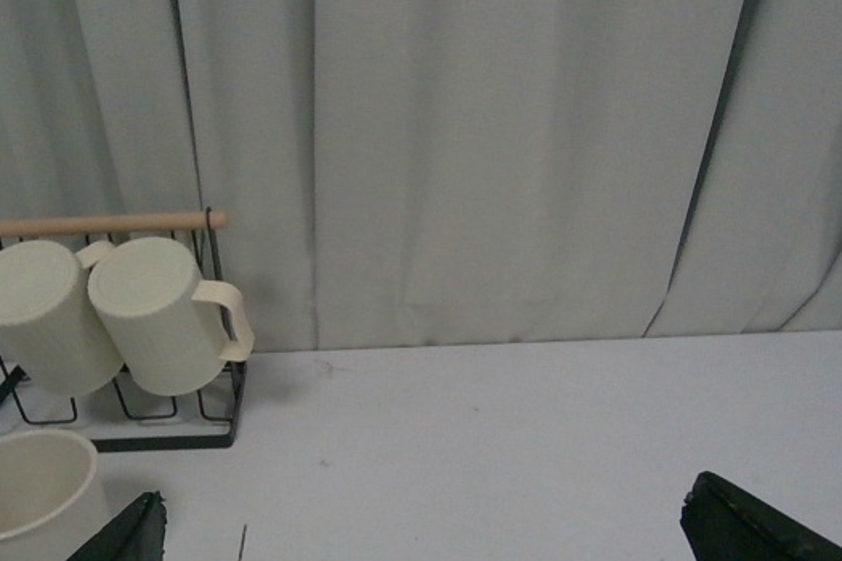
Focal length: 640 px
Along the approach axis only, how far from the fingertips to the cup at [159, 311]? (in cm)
29.8 centimeters
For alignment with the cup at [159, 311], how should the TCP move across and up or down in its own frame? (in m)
0.132 meters left and 0.116 meters down
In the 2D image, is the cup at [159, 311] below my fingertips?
no
